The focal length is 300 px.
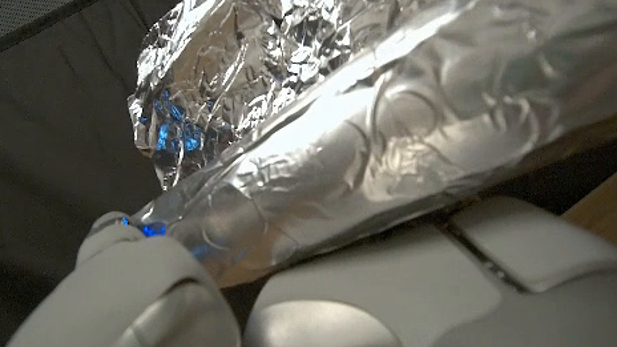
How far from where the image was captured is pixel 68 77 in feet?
1.88

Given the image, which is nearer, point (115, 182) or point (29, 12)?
point (115, 182)

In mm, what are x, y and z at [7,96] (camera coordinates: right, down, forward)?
(-584, -138, 563)

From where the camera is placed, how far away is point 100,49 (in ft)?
1.93

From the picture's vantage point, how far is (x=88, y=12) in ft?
2.00

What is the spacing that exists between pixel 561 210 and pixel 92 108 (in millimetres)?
839

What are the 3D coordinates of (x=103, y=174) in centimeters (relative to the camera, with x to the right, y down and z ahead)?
(-37.1, 0.2, 52.9)

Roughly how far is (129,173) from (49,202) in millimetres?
143

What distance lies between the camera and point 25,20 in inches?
24.14

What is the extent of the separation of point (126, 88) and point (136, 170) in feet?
0.52

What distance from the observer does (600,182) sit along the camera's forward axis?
19.11 inches

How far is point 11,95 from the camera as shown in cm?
56.4

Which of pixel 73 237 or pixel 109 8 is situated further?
pixel 109 8

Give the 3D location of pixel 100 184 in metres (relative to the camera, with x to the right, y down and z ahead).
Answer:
(-0.372, 0.017, 0.525)

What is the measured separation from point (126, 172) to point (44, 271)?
19.8 centimetres

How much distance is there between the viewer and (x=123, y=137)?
544 millimetres

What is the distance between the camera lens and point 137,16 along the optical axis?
1.992 ft

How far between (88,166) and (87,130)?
66 millimetres

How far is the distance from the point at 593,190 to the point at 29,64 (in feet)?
3.38

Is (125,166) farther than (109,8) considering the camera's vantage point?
No

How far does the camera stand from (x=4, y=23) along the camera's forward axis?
0.61m
